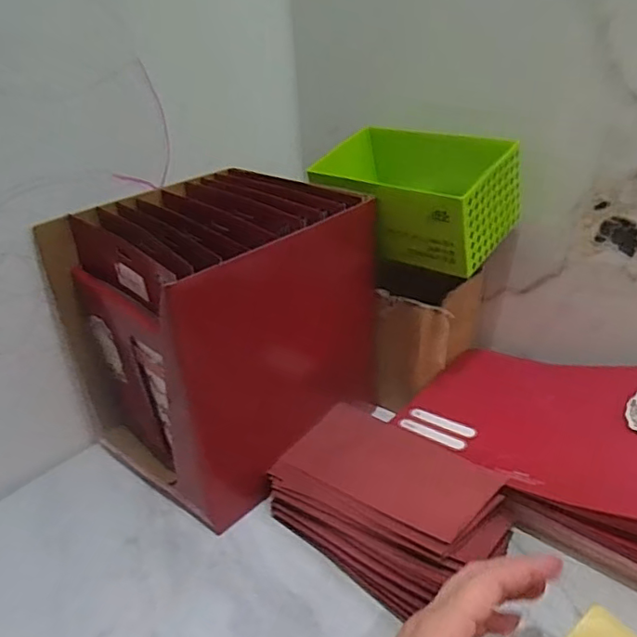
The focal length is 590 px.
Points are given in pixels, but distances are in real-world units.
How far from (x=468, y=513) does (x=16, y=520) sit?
0.403m

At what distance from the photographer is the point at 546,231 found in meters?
0.574

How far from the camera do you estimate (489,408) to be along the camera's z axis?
558 millimetres

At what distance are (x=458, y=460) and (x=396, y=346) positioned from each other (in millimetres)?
139

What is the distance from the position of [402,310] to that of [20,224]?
351mm

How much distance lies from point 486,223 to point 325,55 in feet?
0.985

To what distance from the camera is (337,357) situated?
680 millimetres

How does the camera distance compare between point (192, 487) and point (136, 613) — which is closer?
point (136, 613)

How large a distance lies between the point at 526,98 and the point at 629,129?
94mm

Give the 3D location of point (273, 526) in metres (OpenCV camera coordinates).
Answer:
(-0.039, 0.179, 0.508)

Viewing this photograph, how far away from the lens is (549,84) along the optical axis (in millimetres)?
525

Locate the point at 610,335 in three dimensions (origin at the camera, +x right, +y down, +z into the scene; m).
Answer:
(0.287, 0.017, 0.578)

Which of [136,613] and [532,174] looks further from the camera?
[532,174]

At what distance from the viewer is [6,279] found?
1.624 ft

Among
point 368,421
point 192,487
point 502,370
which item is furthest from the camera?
point 502,370

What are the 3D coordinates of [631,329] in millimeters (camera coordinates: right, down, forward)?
(299, 10, 562)

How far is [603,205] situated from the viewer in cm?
53.3

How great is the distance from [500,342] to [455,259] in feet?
0.572

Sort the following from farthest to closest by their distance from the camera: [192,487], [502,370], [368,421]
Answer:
1. [502,370]
2. [368,421]
3. [192,487]

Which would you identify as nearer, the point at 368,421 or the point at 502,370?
the point at 368,421

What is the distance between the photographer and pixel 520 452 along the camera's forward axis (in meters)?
0.500

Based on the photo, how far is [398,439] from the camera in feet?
1.731

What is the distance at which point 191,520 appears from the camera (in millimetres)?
515
